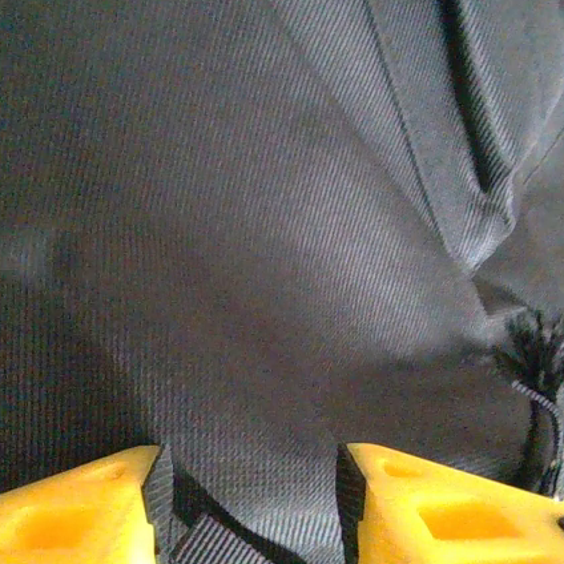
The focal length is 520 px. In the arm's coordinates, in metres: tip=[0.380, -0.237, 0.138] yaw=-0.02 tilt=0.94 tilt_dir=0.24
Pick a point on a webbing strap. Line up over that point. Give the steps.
Webbing strap: pixel (214, 551)
Spot straight below the gripper: (220, 453)
Error right in the picture ≈ -0.007 m
Error up in the picture ≈ -0.016 m
Picture right, in the arm's axes = (cos(yaw), sin(yaw)) = (cos(-0.02), sin(-0.02)) = (1.000, -0.020)
Picture up, in the arm's axes = (-sin(yaw), cos(yaw)) = (0.020, 1.000)
Move = error right × picture right + error up × picture up = -0.007 × (1.000, -0.020) + (-0.016) × (0.020, 1.000) = (-0.007, -0.016) m
Target = tip + move = (0.380, -0.237) + (-0.007, -0.016) = (0.373, -0.253) m
Distance to move = √((-0.007)² + (-0.016)²) = 0.017 m
Lined up before the move (within 0.02 m)? 0.017 < 0.02, so yes
